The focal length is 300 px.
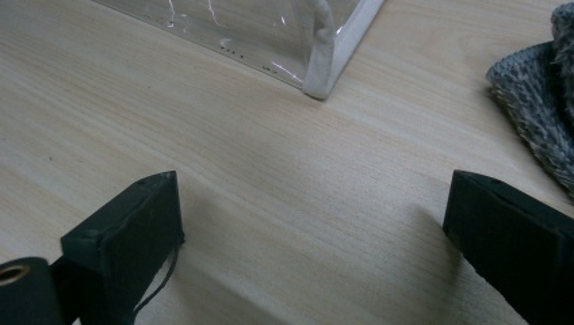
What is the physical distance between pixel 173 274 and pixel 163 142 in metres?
0.051

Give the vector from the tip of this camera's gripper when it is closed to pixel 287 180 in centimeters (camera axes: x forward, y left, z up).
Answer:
(-0.4, 0.8, 0.0)

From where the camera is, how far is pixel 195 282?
9.3 cm

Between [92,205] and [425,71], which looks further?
[425,71]

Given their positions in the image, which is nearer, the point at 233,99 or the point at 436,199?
the point at 436,199

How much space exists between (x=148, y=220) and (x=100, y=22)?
136 mm

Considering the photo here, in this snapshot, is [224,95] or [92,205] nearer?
[92,205]

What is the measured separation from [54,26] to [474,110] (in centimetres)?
20.5

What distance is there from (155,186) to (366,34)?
123mm

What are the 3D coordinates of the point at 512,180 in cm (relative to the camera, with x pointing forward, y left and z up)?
(10.7, -8.3, -0.7)

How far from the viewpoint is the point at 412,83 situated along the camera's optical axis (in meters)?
0.130

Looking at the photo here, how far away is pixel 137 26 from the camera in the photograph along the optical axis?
0.149 metres

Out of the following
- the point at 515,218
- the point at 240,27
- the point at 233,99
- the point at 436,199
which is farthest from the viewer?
the point at 240,27

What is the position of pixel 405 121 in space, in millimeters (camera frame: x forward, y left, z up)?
(120, -49, 17)

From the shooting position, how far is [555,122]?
0.340 feet

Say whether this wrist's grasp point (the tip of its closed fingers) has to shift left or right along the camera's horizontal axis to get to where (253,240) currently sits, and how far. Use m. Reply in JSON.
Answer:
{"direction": "left", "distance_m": 0.020}

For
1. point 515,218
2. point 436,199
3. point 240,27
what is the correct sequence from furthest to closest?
point 240,27 > point 436,199 > point 515,218

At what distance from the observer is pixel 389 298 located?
0.090 metres

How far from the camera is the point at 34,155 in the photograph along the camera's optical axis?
0.377 feet

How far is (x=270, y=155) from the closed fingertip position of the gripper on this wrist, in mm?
18

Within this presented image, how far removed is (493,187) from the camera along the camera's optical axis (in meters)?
0.071

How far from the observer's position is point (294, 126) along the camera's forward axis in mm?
119

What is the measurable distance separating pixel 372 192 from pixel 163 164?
0.259 feet

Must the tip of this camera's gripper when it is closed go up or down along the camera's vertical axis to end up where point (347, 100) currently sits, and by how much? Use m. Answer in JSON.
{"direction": "up", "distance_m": 0.033}

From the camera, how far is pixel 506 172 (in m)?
0.109

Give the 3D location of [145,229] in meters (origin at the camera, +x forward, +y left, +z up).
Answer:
(0.066, 0.032, -0.015)

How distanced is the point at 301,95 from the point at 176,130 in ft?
0.177
